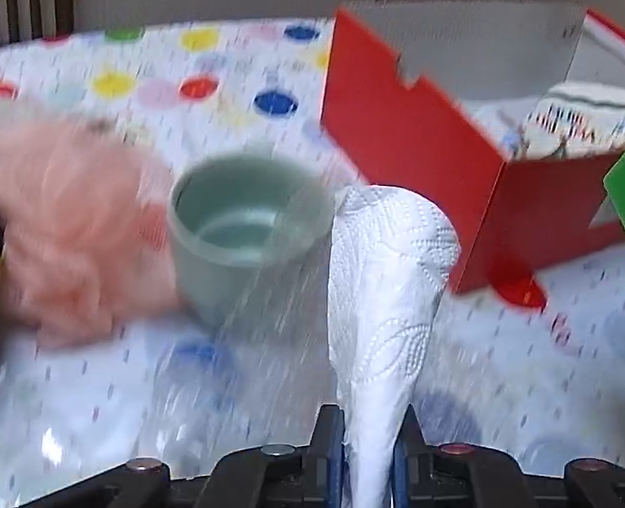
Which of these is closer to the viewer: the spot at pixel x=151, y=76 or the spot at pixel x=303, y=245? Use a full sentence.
Comparing how far the spot at pixel x=151, y=76 and the spot at pixel x=303, y=245 are from the camera, the nearer is the spot at pixel x=303, y=245.
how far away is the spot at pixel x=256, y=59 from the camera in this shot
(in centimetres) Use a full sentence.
The spot at pixel x=256, y=59 sits 57.6 centimetres from the camera.
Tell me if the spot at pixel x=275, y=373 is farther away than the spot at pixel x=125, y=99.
no
